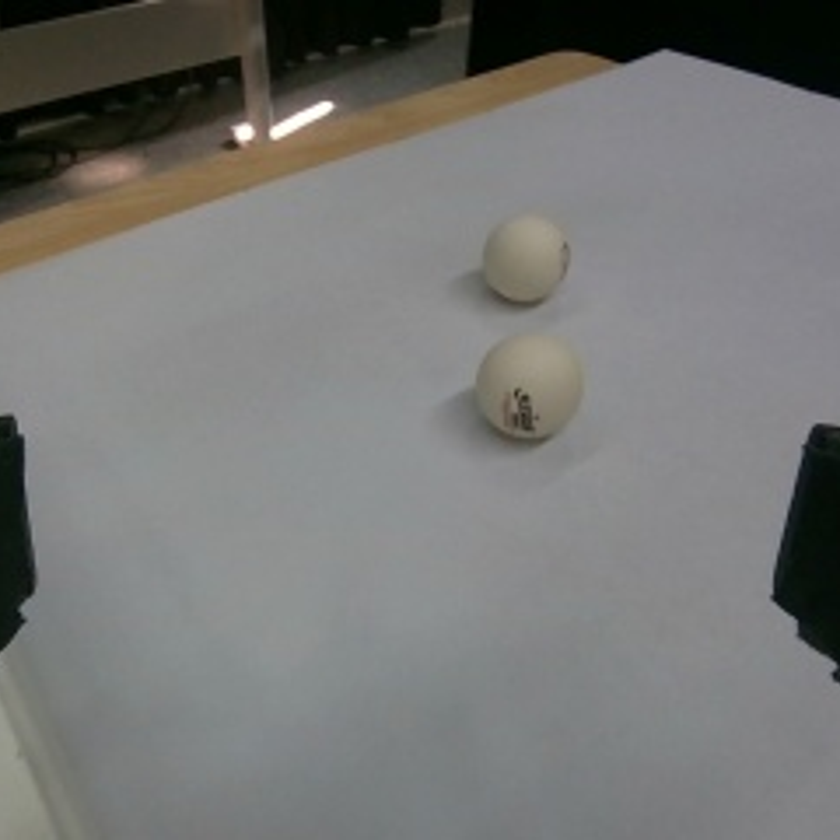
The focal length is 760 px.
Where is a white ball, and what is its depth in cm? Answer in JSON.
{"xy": [530, 376], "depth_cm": 27.6}
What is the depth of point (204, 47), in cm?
181.6
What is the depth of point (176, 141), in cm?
212.1
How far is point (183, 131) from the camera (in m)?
2.173
